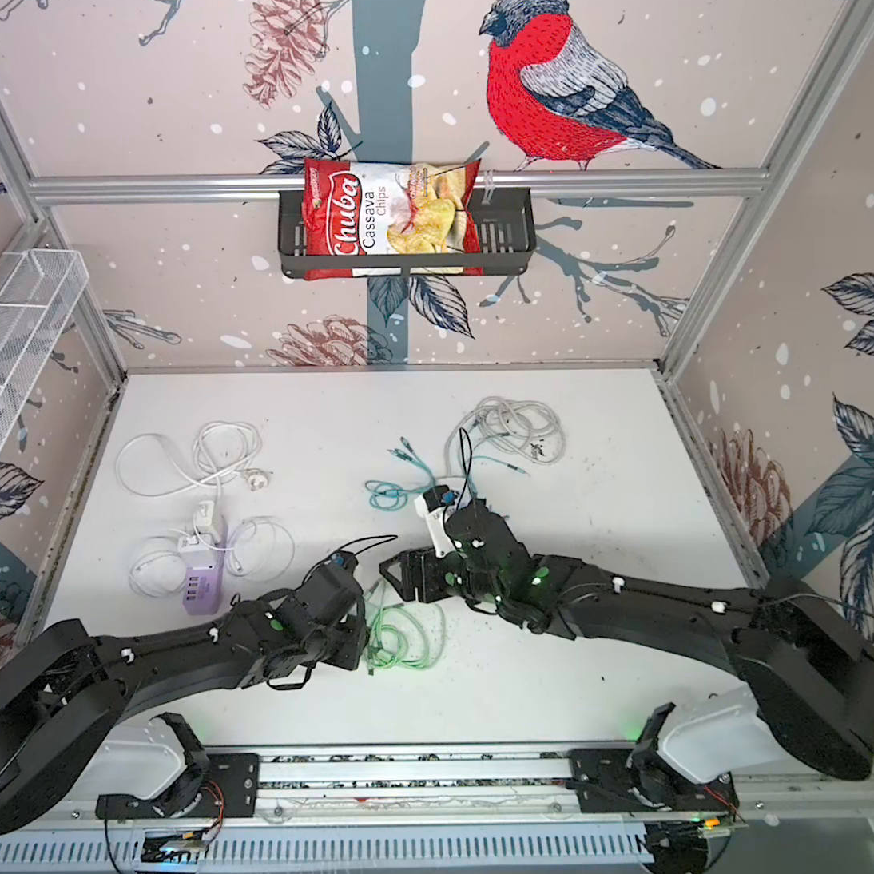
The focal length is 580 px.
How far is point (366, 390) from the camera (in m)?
1.26
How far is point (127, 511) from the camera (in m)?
1.04
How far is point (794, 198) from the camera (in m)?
0.94
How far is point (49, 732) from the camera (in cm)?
42.2
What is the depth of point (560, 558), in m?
0.65
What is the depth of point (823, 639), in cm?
47.9
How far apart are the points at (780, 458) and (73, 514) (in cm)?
124.2
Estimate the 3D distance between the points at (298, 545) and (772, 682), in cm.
67.9
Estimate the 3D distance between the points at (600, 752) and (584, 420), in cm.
60.0
